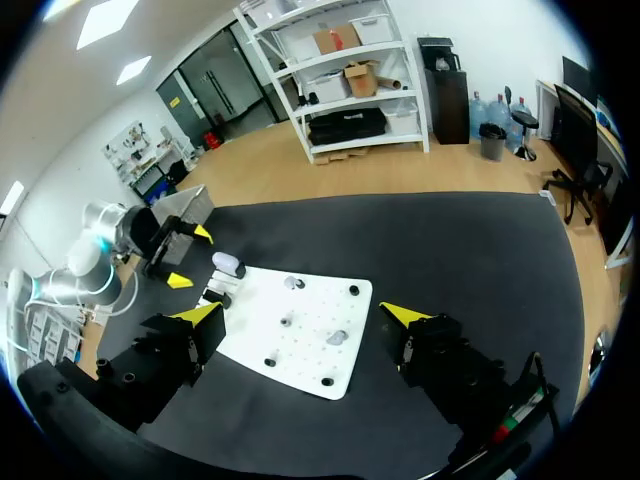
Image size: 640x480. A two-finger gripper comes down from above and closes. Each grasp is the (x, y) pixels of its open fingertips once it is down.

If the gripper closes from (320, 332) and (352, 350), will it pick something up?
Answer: Yes

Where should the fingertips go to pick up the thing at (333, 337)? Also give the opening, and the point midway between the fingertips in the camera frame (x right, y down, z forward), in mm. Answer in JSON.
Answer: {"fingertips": [[329, 331], [346, 346]], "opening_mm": 30, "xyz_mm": [36, 126, 229]}

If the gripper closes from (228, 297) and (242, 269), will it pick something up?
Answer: No

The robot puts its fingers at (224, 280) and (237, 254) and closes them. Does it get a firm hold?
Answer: Yes

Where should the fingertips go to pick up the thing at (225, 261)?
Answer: [[225, 278], [237, 257]]

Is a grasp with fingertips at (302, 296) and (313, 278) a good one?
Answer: No

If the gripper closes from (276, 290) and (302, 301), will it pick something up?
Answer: No

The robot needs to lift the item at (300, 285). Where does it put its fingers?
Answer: [[290, 293], [299, 273]]

